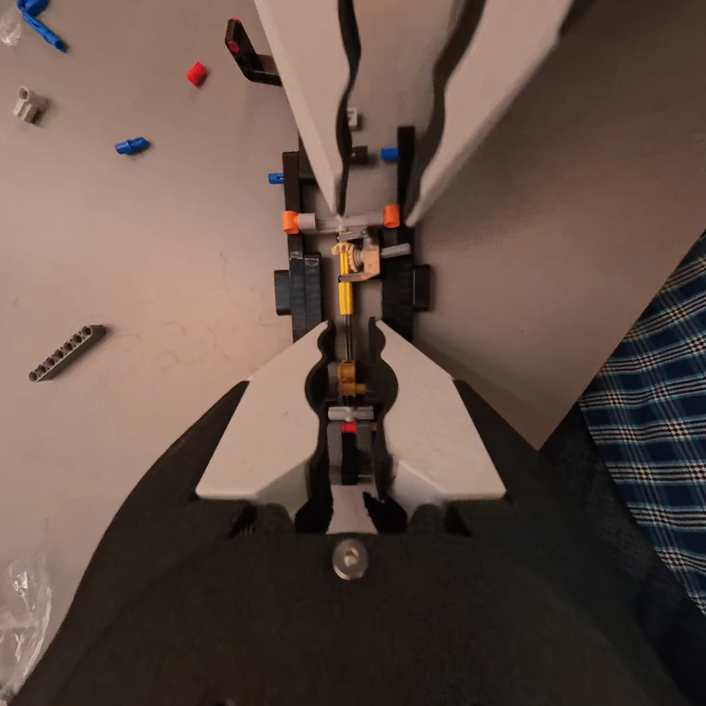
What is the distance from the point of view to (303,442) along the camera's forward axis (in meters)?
0.074

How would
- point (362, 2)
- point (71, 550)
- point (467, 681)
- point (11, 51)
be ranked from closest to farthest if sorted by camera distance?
point (467, 681) < point (362, 2) < point (11, 51) < point (71, 550)

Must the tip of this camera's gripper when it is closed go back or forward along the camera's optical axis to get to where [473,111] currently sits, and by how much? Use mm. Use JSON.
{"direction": "back", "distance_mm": 70}

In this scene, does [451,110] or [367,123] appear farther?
[367,123]

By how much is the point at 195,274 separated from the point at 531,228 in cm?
17.9

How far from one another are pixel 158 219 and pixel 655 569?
32.2 centimetres

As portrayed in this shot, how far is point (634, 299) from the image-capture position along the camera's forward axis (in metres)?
0.142

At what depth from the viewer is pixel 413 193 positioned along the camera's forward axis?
106 millimetres

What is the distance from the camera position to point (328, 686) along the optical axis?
3.7cm

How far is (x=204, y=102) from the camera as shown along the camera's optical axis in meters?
0.157

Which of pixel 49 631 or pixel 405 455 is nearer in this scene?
pixel 405 455

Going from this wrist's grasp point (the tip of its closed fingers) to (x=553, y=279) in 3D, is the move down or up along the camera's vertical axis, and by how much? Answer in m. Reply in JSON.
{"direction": "up", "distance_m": 0.021}

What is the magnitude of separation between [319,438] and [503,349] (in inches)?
4.66

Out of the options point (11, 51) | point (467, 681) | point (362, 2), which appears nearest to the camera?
point (467, 681)

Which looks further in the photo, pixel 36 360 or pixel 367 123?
pixel 36 360

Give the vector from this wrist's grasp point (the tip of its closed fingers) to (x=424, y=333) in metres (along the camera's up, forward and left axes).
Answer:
(-0.005, 0.005, -0.038)

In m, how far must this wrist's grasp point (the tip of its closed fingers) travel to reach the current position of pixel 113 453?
0.176

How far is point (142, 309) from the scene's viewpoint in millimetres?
175

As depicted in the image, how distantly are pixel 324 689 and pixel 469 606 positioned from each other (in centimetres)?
2.3

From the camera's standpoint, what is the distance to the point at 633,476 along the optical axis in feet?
0.510

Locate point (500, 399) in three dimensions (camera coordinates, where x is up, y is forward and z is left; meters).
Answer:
(-0.024, 0.156, -0.077)

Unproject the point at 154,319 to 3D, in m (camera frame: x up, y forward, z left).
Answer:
(0.020, 0.175, 0.117)

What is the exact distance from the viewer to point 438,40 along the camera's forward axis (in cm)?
14.0

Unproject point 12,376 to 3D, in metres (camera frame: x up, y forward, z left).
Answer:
(-0.015, 0.191, 0.220)

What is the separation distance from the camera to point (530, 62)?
0.236ft

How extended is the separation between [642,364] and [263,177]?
0.775 ft

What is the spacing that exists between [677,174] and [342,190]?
0.508ft
